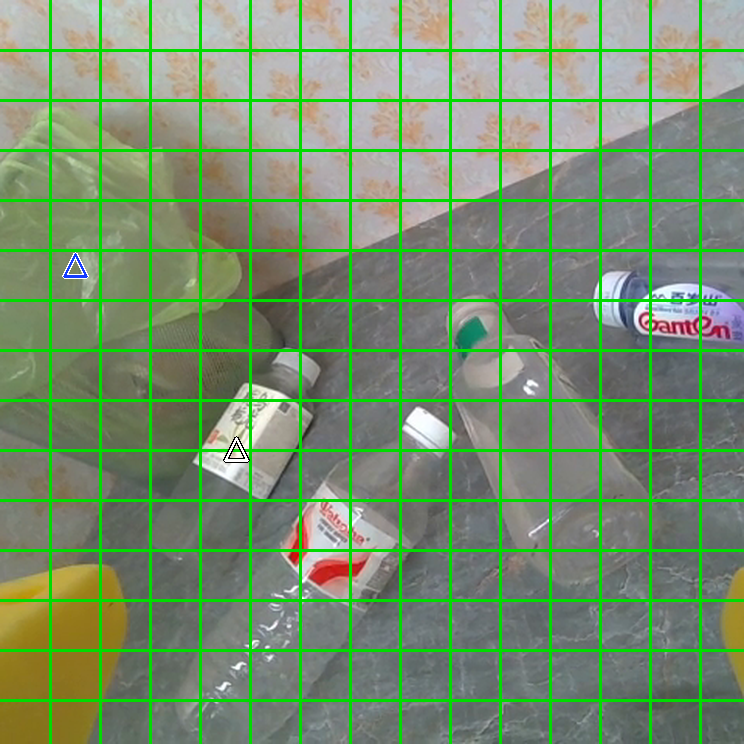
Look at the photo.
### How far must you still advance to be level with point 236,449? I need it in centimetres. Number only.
33.5

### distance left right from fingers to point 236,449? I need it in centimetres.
left by 14.7

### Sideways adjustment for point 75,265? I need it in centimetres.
left by 25.4

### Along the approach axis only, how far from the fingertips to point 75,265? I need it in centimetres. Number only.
35.9

